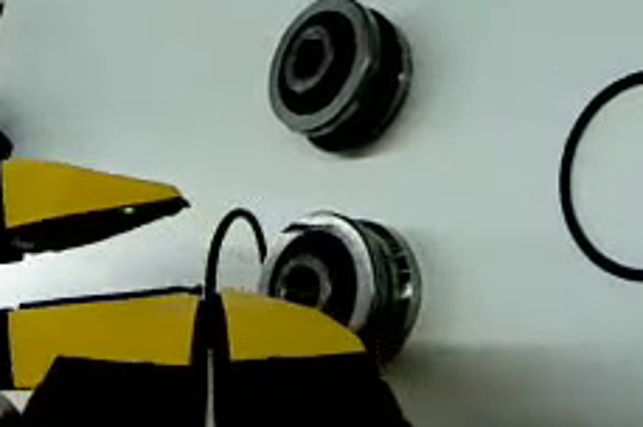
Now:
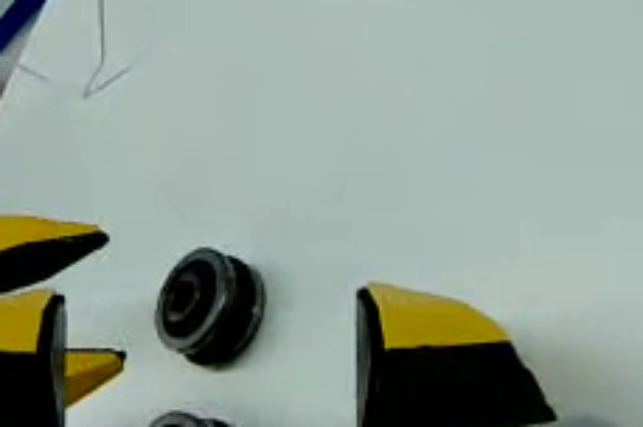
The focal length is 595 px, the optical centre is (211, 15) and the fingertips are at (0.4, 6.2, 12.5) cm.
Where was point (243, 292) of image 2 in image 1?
[388, 50]
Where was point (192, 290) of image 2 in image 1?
[322, 51]
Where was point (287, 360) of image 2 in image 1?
[456, 131]
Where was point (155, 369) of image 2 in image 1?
[277, 158]
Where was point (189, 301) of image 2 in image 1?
[319, 66]
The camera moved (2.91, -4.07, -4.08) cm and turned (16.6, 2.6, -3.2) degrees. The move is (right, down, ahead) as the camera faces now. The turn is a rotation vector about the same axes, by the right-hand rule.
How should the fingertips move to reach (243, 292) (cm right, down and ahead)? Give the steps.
In image 1: (388, 50)
Lens distortion: significant, but it mostly cancels in the depth
Corrected for the turn = (388, 50) rotated by (-16.6, -2.6, 3.2) degrees = (362, 239)
Shift in x = 362 - 243 = 119 px
Pixels from centre = 362 - 211 = 151 px
Depth = (focal length * move right - pixels from centre * move ahead) / shift = (595 * 2.91 - 151 * (-4.08)) / 119 = (1731.45 - (-616.08)) / 119 = 2347.53 / 119 = 19.7 cm
Right of the camera: about 1.2 cm
Down from the camera: about 10.0 cm
From the fingertips = (right, down, depth) - fingertips = (1.2, 10.0, 19.7) - (0.4, 6.2, 12.5) = (0.8, 3.8, 7.2) cm
Is that point where the fingertips would close? no
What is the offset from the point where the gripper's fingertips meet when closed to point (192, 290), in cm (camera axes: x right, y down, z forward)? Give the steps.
In image 1: (322, 51)
Lens distortion: significant, but it mostly cancels in the depth
Corrected for the turn = (322, 51) rotated by (-16.6, -2.6, 3.2) degrees = (293, 237)
Shift in x = 293 - 192 = 101 px
Pixels from centre = 293 - 211 = 82 px
Depth = (focal length * move right - pixels from centre * move ahead) / shift = (595 * 2.91 - 82 * (-4.08)) / 101 = (1731.45 - (-334.56)) / 101 = 2066.01 / 101 = 20.5 cm
Right of the camera: about -0.7 cm
Down from the camera: about 10.2 cm
From the fingertips = (right, down, depth) - fingertips = (-0.7, 10.2, 20.5) - (0.4, 6.2, 12.5) = (-1.1, 4.0, 8.0) cm
Is that point where the fingertips would close? no
